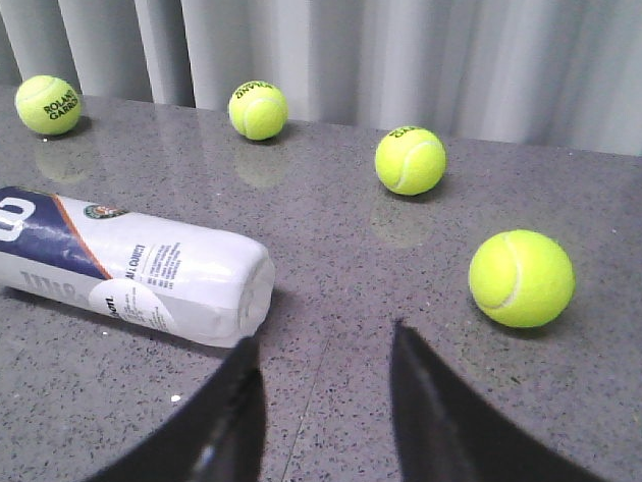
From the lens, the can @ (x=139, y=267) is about twenty-nine centimetres away.
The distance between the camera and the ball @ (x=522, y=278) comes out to thirty-two centimetres.
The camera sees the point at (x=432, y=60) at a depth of fifty-eight centimetres.
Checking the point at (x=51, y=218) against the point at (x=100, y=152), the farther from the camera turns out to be the point at (x=100, y=152).
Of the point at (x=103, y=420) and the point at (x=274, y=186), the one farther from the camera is the point at (x=274, y=186).
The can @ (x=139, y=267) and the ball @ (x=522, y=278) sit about twenty-four centimetres from each other.
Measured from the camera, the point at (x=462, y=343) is thirty-four centimetres away.
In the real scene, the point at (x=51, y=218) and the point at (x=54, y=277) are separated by four centimetres, point to point.
